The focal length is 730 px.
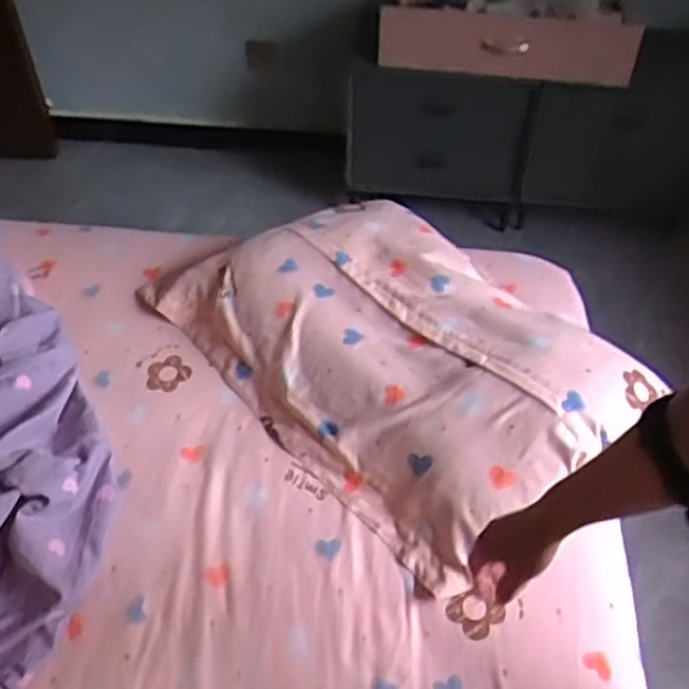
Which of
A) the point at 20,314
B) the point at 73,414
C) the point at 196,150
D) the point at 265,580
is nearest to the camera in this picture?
the point at 265,580

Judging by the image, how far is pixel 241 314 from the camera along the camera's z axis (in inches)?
44.33

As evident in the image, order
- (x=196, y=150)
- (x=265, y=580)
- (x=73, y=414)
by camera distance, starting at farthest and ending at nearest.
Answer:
(x=196, y=150), (x=73, y=414), (x=265, y=580)

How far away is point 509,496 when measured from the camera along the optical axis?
891mm

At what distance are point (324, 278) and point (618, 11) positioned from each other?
1.281m

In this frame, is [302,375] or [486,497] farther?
[302,375]

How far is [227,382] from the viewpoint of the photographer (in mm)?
1094

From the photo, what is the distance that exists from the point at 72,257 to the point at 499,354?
2.552 feet

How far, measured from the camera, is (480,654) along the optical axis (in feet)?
2.698

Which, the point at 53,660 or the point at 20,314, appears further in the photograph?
the point at 20,314

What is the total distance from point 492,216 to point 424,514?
1395 millimetres

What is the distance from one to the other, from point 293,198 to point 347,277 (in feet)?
4.866

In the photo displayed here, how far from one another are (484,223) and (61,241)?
1.281 metres

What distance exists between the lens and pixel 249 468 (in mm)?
995

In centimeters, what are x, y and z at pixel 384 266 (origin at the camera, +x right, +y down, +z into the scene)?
(6.4, -12.6, 117.4)

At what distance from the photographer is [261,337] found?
1.108 meters

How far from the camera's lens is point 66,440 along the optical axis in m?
0.976

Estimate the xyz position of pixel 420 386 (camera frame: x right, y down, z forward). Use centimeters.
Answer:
(10.4, 5.8, 100.1)

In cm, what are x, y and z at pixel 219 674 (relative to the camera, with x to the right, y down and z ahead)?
(-13.9, 36.8, 80.8)

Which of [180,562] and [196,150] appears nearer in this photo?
[180,562]

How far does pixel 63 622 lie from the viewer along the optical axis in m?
0.827

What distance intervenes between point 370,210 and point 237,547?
64.2 cm

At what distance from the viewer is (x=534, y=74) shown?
2.033 meters
